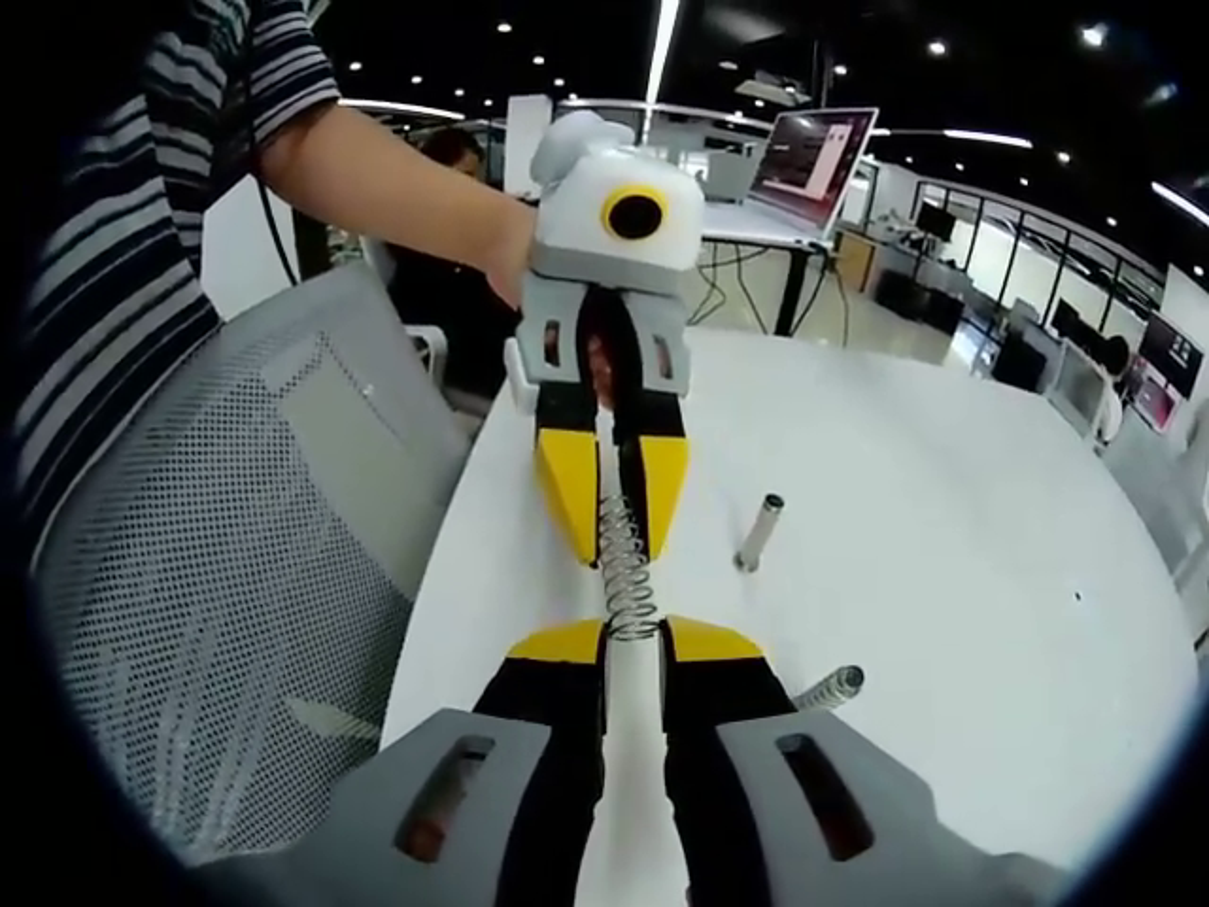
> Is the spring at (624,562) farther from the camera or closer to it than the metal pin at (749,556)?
Closer.
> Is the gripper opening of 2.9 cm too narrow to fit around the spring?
No.
